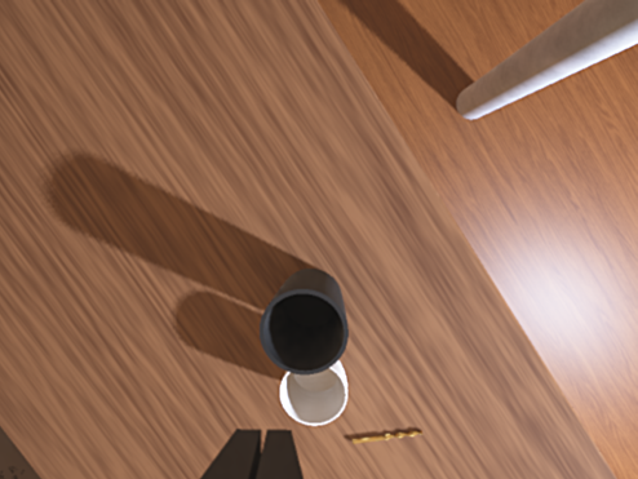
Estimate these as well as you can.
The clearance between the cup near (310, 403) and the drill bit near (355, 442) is 6 centimeters.
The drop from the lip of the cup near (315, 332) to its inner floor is 9 centimeters.
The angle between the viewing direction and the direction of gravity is 8°.
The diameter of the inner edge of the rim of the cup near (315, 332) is 6 centimeters.
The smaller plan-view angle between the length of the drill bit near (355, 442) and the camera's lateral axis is 10°.
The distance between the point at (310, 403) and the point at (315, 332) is 7 centimeters.
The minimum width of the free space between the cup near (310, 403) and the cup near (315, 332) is 1 centimeter.
